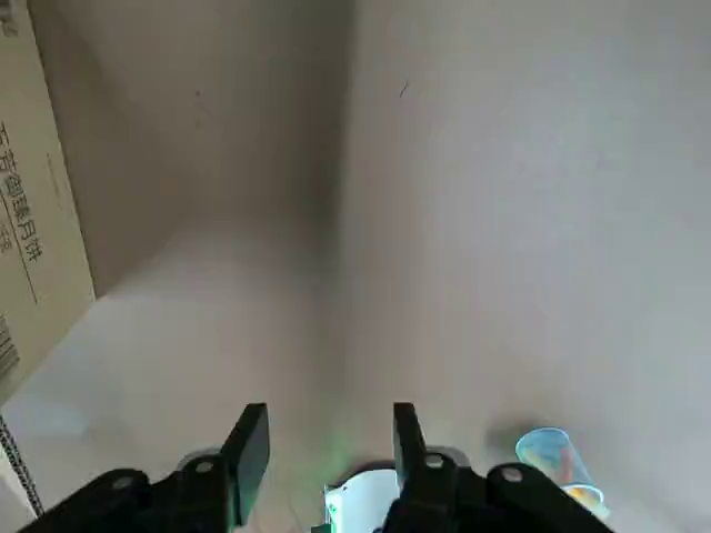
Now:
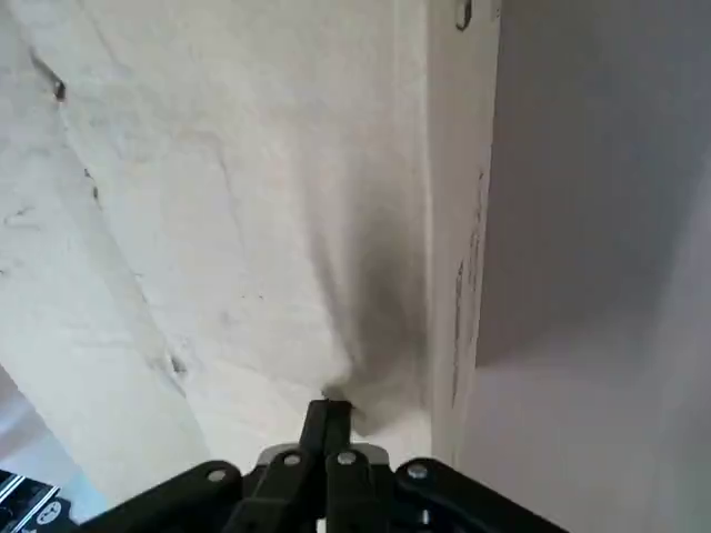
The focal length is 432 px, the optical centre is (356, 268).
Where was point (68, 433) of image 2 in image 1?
out of view
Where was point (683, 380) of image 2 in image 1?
[225, 287]
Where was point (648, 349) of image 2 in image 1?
[198, 267]
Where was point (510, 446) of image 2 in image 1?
[143, 359]
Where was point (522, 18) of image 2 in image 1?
[51, 38]
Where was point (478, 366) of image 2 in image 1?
[99, 292]
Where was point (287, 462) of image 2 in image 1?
on the gripper
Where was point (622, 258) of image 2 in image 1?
[161, 202]
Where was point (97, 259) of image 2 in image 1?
out of view
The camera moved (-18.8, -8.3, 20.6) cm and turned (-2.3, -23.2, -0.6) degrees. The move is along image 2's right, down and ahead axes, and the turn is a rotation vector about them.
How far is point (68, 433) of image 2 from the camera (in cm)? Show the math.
Match in image 1: out of view, so can't triangulate
Depth by eye ≈ 25.0 cm
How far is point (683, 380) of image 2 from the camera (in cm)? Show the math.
Match in image 1: (225, 287)
Lens distortion: small
Without the rotation = (225, 287) rotated by (2.3, 23.2, 0.6) degrees = (404, 269)
Shift in x = 404 - 683 = -279 px
Pixels from centre = 404 - 356 = 48 px
Depth = (focal length × move right - pixels from centre × move ahead) / shift = (432 × (-18.8) - 48 × 20.6) / (-279) = (-8121.6 - 988.8) / (-279) = -9110.4 / (-279) = 32.7 cm
